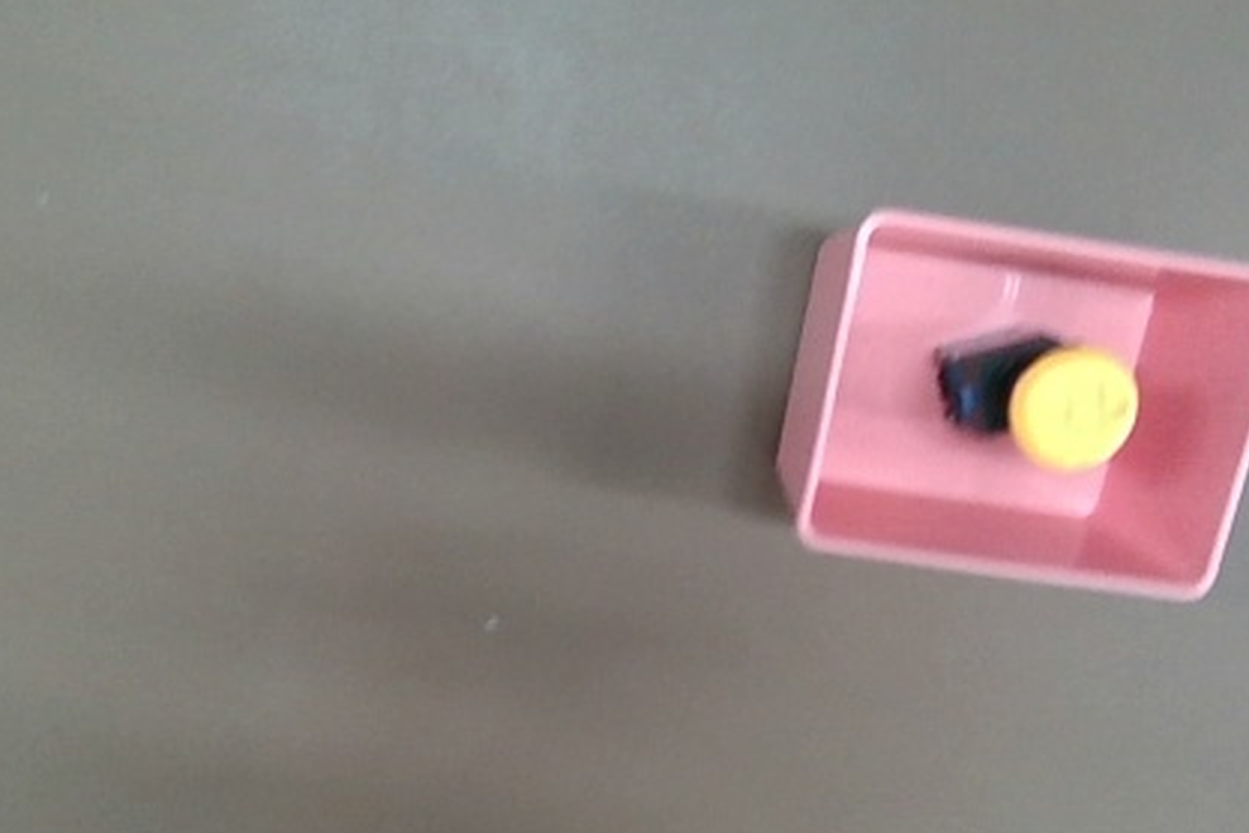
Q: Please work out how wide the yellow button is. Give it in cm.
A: 3.9 centimeters.
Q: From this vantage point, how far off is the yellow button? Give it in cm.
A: 35.7 centimeters.
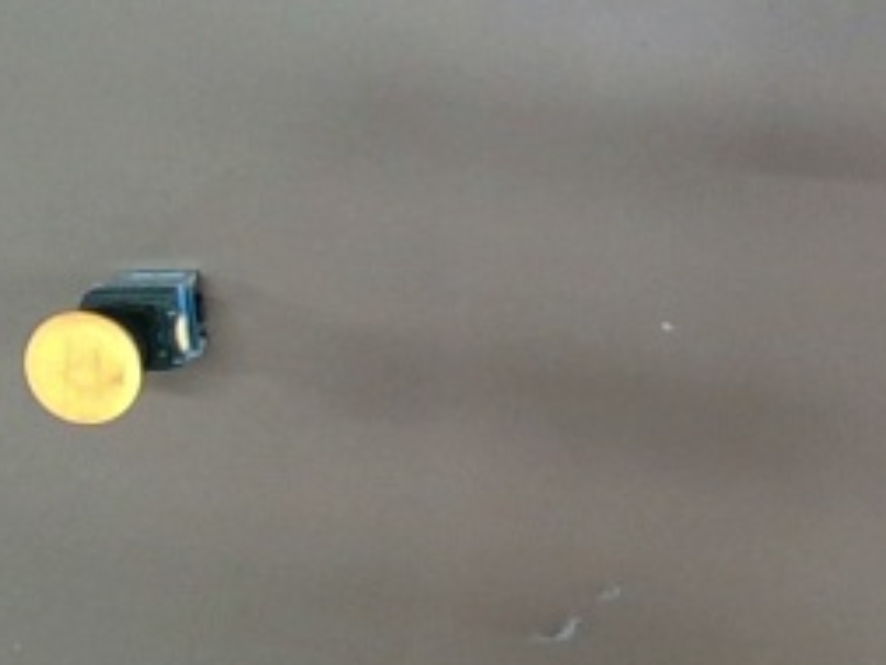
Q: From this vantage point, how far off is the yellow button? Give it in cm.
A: 44.5 centimeters.
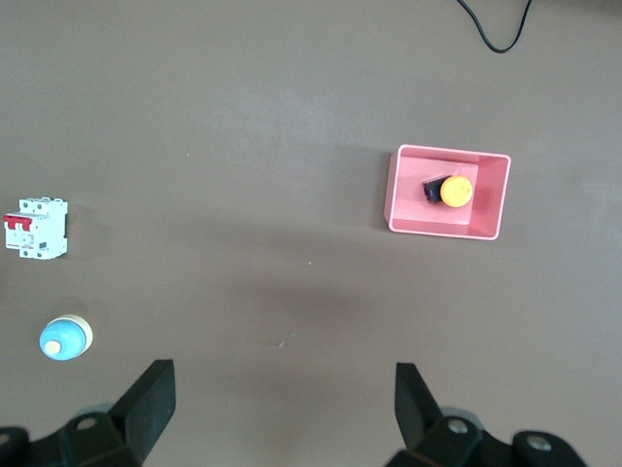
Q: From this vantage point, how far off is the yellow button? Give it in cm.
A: 45.8 centimeters.
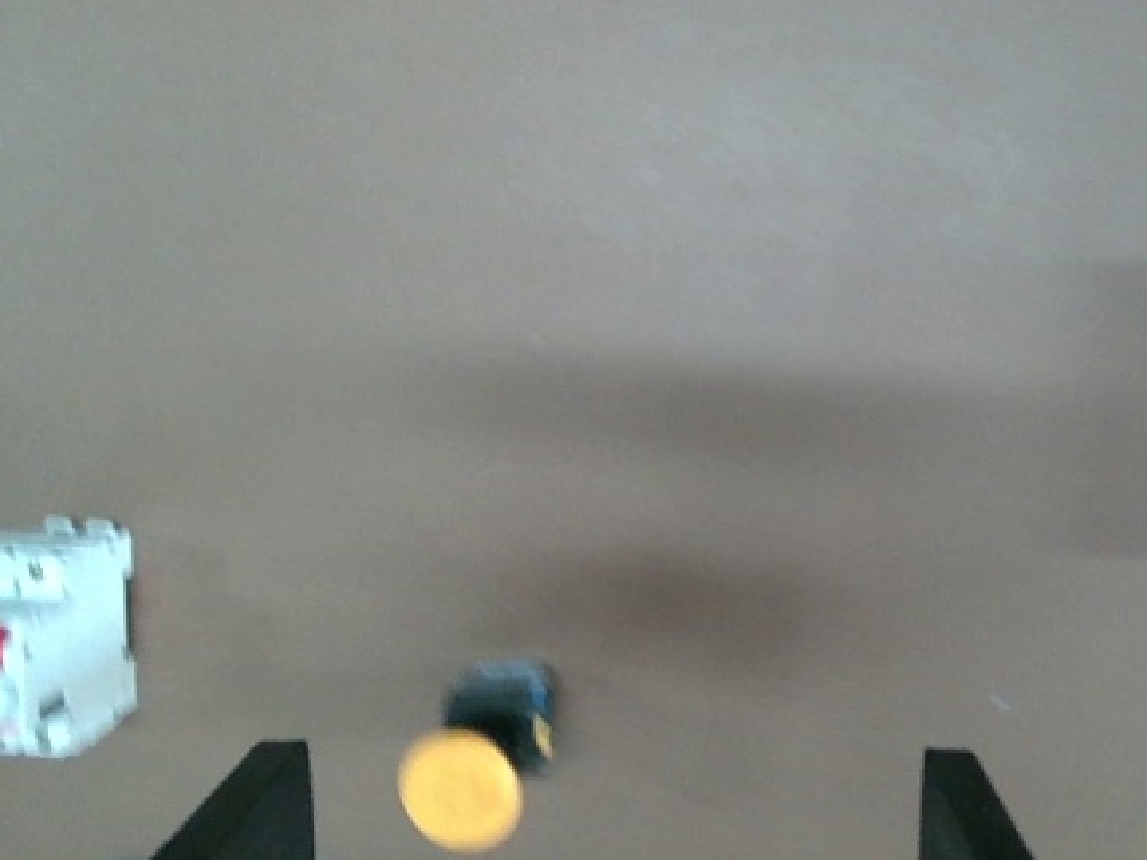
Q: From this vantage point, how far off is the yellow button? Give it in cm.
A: 33.6 centimeters.
